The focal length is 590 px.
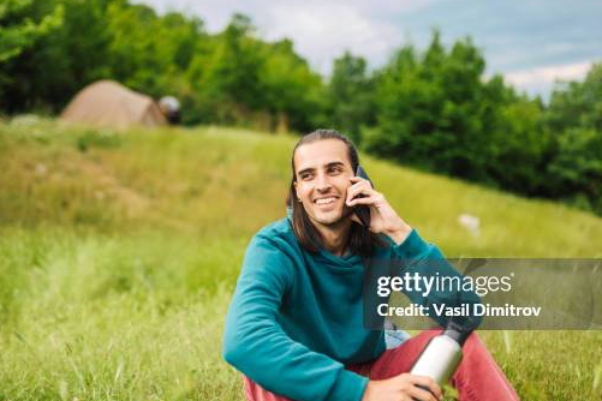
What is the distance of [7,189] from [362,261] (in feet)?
35.3

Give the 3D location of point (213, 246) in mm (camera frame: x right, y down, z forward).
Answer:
(-1168, 616, 7860)

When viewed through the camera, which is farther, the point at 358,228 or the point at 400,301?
the point at 400,301

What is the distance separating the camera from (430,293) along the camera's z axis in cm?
246

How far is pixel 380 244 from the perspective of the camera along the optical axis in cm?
267

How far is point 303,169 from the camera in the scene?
263cm

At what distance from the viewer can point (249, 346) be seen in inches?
79.7

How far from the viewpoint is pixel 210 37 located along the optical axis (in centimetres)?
5827

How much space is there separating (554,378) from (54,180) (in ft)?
39.0

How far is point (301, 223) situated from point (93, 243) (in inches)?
219

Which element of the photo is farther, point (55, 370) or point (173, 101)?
point (173, 101)

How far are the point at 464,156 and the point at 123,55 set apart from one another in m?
18.6

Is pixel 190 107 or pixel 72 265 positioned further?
pixel 190 107

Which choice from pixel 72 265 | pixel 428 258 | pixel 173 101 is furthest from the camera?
pixel 173 101

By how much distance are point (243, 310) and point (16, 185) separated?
36.9 ft

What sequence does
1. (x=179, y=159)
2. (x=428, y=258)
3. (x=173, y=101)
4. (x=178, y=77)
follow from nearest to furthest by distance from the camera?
(x=428, y=258)
(x=179, y=159)
(x=173, y=101)
(x=178, y=77)

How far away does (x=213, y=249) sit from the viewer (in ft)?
24.7

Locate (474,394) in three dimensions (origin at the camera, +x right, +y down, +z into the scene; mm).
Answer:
(657, 737, 2238)

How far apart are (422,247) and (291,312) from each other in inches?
24.3

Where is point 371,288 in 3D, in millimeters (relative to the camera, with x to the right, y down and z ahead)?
(314, 392, 2622)

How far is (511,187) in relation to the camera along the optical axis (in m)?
37.7

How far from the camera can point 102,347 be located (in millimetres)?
3641

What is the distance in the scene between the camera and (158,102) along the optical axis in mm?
31152
